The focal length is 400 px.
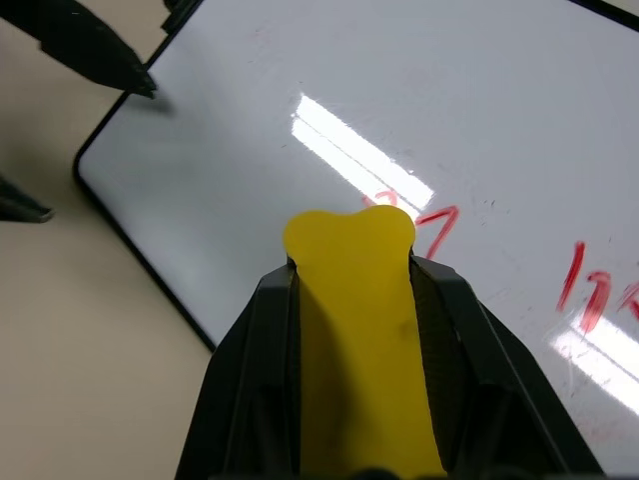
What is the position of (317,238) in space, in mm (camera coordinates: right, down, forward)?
(1, 0, 101)

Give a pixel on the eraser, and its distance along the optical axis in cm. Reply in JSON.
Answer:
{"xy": [357, 299], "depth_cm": 9.3}

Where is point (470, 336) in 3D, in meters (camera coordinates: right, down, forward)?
(0.027, 0.017, 0.067)

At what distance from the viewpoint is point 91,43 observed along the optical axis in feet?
0.531

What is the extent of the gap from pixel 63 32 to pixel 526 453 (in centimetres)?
20.2

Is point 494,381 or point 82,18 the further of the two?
point 82,18

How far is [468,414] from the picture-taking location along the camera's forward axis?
64 mm

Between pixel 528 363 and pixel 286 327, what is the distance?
42mm

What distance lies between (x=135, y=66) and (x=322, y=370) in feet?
0.529

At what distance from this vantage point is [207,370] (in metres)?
0.065

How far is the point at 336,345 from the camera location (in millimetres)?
89

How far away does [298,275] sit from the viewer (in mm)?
97

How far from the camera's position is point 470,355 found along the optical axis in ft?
0.213

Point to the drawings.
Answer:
(599, 295)

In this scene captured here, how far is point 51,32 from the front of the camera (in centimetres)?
15.5

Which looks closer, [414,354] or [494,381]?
[494,381]

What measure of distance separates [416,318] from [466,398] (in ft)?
0.090

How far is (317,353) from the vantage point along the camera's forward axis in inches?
3.53

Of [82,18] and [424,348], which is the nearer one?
[424,348]
